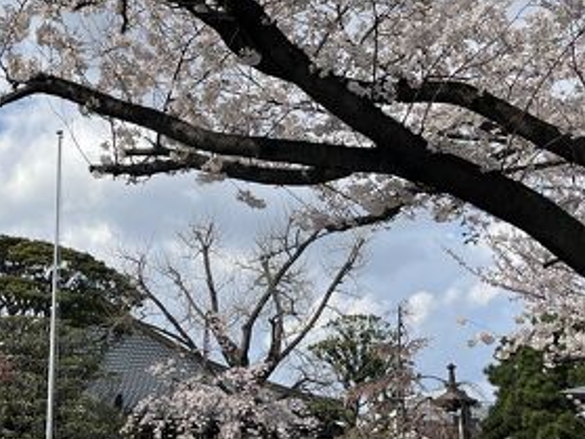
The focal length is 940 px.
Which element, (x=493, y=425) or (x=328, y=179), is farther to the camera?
(x=493, y=425)

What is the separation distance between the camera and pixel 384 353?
3017 cm

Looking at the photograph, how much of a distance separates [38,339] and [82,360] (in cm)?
152

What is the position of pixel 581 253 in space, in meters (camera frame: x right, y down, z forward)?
(1.71, 0.20, 5.73)

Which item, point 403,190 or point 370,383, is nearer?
point 403,190

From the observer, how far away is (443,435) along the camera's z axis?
30.9m

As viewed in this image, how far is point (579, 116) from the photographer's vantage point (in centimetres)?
881

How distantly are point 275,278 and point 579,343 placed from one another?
31.8 feet

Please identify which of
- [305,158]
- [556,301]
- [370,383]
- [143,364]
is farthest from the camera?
[143,364]

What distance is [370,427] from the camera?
28.5 meters

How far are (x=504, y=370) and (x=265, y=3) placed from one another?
30.6 meters

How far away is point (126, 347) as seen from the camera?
35.5 m

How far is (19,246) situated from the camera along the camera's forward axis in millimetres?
34858

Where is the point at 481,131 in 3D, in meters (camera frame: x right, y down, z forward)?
(1.47, -0.69, 7.49)

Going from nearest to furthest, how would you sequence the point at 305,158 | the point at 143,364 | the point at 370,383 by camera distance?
1. the point at 305,158
2. the point at 370,383
3. the point at 143,364

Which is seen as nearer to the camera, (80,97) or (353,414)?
(80,97)

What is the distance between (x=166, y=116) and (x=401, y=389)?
2288cm

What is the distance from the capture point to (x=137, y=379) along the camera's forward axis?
33.1 metres

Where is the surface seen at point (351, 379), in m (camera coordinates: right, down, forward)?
(2.31, 6.37, 38.00)

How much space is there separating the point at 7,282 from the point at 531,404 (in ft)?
62.1

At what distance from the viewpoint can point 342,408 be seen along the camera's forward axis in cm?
3161

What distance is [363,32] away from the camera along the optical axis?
7369mm

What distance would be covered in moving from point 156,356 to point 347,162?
30.5 m
